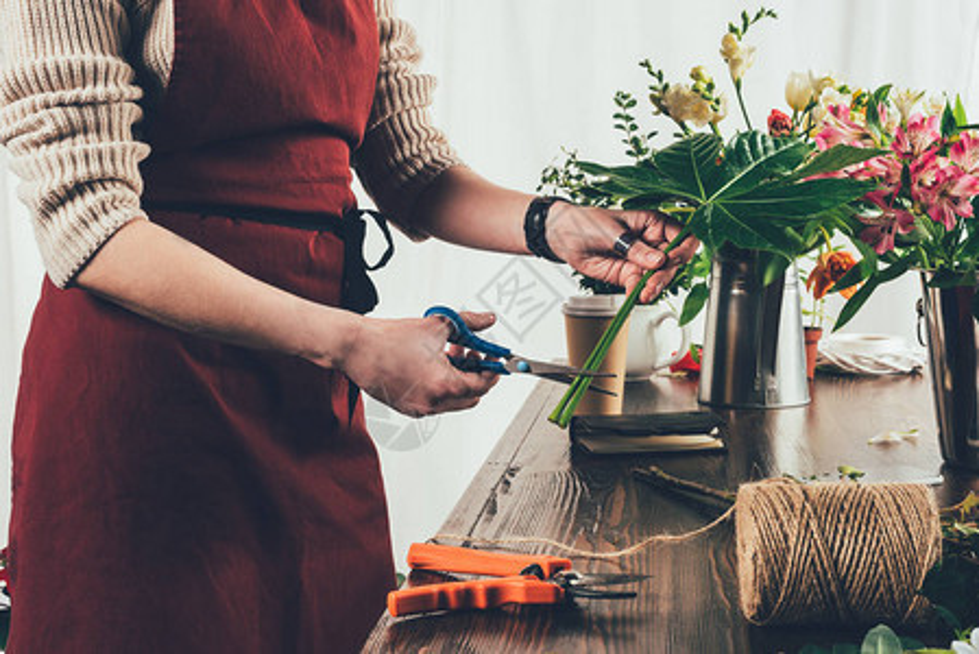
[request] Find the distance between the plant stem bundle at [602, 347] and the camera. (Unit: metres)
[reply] 1.303 m
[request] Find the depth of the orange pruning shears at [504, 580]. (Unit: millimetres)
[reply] 1051 mm
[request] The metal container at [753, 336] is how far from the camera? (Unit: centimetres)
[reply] 165.7 cm
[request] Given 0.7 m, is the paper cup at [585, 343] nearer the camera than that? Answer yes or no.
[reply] No
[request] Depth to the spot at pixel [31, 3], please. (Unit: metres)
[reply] 1.155 m
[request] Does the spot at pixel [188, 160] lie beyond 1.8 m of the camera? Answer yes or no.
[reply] No
